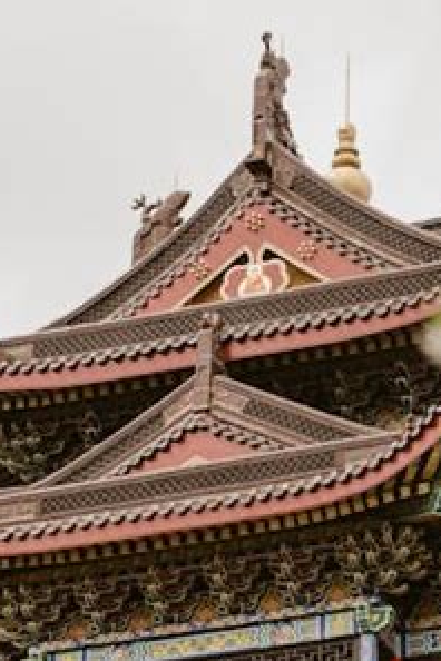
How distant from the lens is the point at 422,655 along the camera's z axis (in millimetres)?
55571

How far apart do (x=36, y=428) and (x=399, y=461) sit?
10259mm

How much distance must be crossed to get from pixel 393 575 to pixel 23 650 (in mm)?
5483

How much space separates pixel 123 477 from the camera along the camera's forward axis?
5726 centimetres

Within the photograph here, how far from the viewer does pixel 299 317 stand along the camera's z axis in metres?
59.0

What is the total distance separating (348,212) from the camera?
6182 centimetres

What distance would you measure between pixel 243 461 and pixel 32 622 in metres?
3.47

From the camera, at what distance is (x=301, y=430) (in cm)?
5655

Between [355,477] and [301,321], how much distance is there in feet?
18.0

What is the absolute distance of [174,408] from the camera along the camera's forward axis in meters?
58.6

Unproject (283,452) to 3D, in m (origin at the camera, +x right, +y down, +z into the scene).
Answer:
(0.62, 1.20, 55.58)

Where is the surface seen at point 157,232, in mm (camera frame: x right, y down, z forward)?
(-740, -1143, 66101)

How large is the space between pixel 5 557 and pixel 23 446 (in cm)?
595

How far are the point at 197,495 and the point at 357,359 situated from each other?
3.68 meters

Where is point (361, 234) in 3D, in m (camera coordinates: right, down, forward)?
(1.53, -1.04, 61.41)

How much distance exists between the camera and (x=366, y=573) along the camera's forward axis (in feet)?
181

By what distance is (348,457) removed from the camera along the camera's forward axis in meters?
54.9

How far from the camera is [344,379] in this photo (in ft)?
196
